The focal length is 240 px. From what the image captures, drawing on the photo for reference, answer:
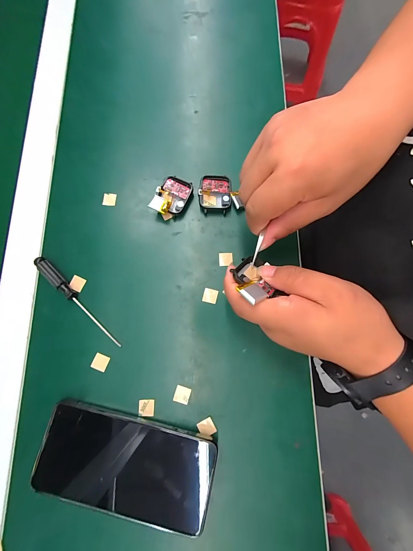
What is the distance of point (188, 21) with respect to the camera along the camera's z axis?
35.8 centimetres

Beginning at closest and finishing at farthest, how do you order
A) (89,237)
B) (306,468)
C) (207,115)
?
(306,468)
(89,237)
(207,115)

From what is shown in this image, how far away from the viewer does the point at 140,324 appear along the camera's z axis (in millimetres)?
264

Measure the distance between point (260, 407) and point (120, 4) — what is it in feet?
1.872

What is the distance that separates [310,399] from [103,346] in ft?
0.721

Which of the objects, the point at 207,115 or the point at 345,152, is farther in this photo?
the point at 207,115

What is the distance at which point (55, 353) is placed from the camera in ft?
0.862

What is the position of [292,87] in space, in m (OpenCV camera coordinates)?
(0.374, -0.817, 1.058)

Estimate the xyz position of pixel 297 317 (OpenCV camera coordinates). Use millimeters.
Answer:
(68, 32, 184)

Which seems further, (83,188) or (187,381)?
(83,188)

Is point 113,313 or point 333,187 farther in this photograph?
point 113,313

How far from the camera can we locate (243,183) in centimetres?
20.7

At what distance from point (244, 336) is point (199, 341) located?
0.161ft

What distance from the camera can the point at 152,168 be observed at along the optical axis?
30.5cm

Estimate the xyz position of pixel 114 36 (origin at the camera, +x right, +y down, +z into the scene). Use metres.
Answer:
(-0.130, -0.337, 0.344)

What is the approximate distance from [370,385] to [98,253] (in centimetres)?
29.3

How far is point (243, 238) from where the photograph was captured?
28.7cm

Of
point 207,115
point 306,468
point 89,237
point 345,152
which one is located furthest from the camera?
point 207,115

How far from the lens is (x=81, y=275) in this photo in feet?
0.902

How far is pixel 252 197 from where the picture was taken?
192 millimetres

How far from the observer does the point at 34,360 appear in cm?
26.0

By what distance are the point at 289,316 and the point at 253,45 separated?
393 millimetres

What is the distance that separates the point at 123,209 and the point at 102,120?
0.438 ft
